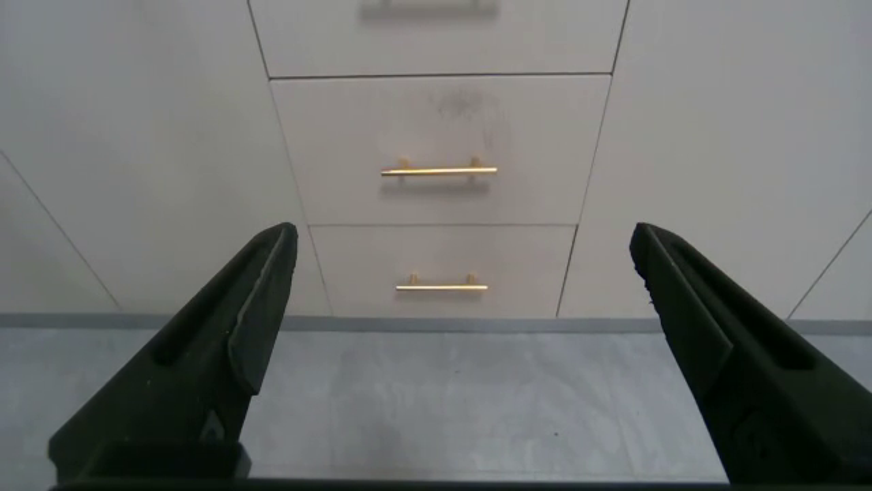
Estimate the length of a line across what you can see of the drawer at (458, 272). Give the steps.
Actual size ≈ 41.8 cm
Edge pixels: (323, 272), (564, 272)
Size in the image = 564 − 323 = 241 px
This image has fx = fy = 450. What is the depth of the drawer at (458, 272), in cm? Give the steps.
Depth = focal length × actual size ÷ size in the image = 450 × 41.8 ÷ 241 = 78.0 cm
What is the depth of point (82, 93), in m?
0.56
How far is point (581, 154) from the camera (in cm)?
60.7
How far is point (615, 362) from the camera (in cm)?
83.4
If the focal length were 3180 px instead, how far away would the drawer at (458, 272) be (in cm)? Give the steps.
Depth = focal length × actual size ÷ size in the image = 3180 × 41.8 ÷ 241 = 551.6 cm
